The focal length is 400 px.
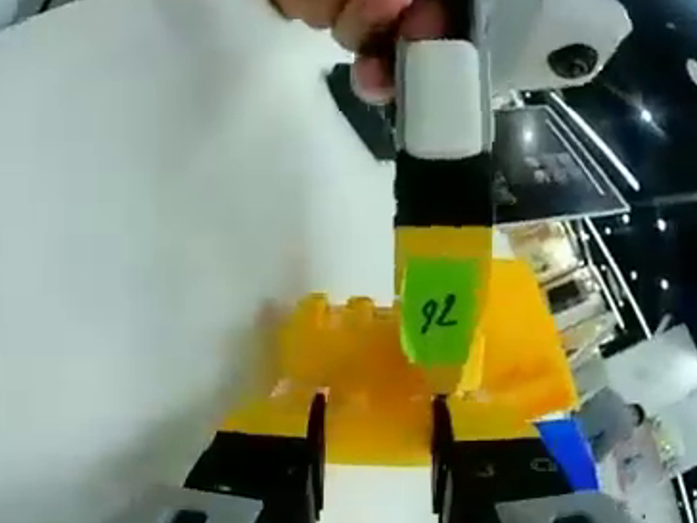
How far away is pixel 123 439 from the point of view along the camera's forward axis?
3.14 inches

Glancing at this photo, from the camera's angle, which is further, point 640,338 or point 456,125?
point 640,338

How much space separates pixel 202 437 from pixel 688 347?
5.810m

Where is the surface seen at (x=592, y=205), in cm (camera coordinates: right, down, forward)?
(34.5, -7.0, 49.5)

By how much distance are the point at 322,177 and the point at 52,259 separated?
0.174 metres

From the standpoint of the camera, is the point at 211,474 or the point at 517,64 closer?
the point at 211,474

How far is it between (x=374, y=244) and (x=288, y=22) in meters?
0.198

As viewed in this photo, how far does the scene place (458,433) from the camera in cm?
8.6

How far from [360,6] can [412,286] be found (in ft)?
0.274

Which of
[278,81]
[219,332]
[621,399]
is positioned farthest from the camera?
[621,399]

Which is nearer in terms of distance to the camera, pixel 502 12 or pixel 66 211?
pixel 66 211

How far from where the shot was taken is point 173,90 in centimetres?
14.1

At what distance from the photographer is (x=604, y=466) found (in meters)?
2.822

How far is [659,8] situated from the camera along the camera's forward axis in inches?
78.09

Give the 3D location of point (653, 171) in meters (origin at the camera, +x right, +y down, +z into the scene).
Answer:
(3.292, -0.868, 3.378)

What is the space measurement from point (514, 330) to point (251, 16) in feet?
1.010

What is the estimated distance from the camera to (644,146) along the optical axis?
3.341m

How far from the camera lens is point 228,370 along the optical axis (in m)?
0.120

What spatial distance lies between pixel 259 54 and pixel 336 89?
0.101 m

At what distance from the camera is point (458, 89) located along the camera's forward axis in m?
0.095

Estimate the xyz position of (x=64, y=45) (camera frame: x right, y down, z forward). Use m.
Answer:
(-0.096, -0.066, 0.094)

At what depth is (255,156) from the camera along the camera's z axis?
7.09 inches

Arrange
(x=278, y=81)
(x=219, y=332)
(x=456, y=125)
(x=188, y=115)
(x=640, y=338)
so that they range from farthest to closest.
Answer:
(x=640, y=338)
(x=278, y=81)
(x=188, y=115)
(x=219, y=332)
(x=456, y=125)
